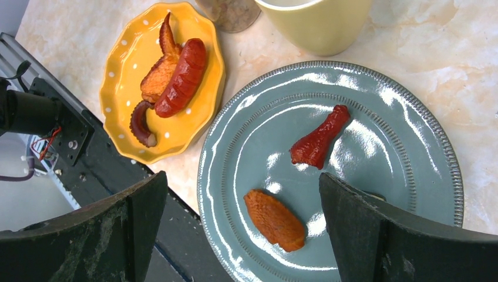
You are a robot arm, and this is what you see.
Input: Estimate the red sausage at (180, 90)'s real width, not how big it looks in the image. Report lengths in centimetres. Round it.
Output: 3
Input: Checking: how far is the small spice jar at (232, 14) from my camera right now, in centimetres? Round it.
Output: 26
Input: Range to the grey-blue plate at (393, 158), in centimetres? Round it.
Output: 20
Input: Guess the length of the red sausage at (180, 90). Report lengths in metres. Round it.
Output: 0.09
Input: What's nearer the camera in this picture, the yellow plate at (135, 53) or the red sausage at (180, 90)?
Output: red sausage
